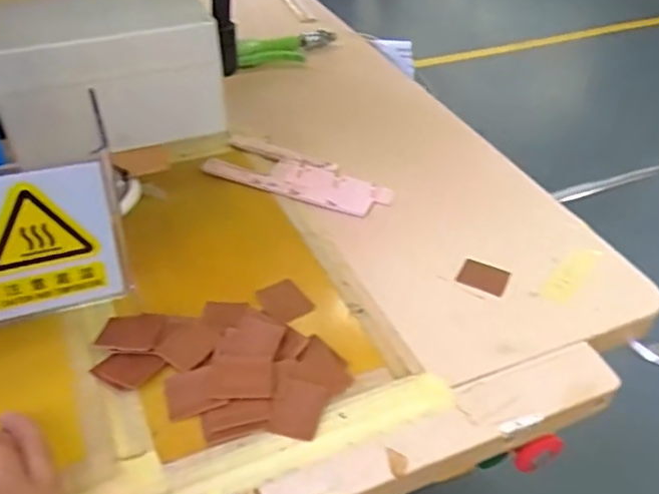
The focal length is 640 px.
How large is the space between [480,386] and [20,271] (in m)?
0.30

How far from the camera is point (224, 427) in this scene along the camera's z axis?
1.335 feet

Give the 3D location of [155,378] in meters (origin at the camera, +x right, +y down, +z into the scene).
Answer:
(-0.116, 0.088, 0.430)

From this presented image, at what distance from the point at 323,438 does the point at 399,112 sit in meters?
0.46

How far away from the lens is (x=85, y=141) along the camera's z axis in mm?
394

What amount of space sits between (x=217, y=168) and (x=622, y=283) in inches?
14.49

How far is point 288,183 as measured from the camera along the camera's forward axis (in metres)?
0.60

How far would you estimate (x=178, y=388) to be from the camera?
0.42 meters

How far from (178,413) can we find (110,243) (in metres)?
0.12

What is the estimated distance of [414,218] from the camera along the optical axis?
585 mm

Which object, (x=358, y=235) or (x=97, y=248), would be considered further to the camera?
(x=358, y=235)

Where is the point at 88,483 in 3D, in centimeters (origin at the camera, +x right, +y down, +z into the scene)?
(-13.7, 13.5, 36.9)

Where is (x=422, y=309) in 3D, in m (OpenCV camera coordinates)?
(0.074, 0.049, 0.506)

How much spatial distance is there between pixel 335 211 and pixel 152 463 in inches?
10.87

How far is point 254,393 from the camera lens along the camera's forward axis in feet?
1.38

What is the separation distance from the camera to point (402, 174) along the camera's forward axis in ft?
2.09

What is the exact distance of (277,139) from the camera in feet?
2.24

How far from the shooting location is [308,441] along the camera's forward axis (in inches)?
15.97

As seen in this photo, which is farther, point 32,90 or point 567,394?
point 567,394

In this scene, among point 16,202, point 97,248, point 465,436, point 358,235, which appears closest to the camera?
point 16,202

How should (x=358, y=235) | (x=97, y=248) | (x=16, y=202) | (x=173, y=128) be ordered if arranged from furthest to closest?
(x=358, y=235) → (x=173, y=128) → (x=97, y=248) → (x=16, y=202)

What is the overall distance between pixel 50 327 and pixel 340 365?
205mm

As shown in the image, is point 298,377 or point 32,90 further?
point 298,377
